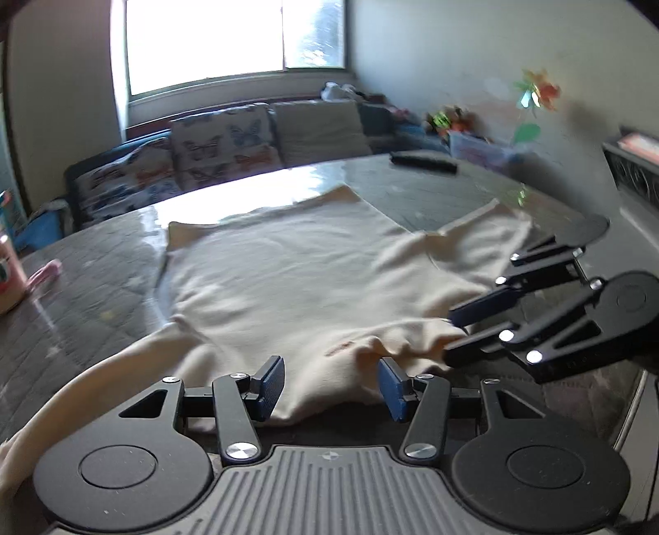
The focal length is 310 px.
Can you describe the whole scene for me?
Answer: A cream cloth garment lies spread on a grey table with a quilted pattern, with a black gripper in the foreground and another black gripper reaching in from the right. Behind the table is a dark sofa with patterned cushions under a bright window. A flower decoration is on the pale wall to the right.
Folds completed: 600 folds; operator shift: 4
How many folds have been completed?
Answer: 600 folds
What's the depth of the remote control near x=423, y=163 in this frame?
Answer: 0.64 m.
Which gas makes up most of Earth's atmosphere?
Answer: Nitrogen
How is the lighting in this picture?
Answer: Bright daylight from the window overexposes the glass and reflects off the tabletop.
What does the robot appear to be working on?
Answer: Probably folding or spreading a garment
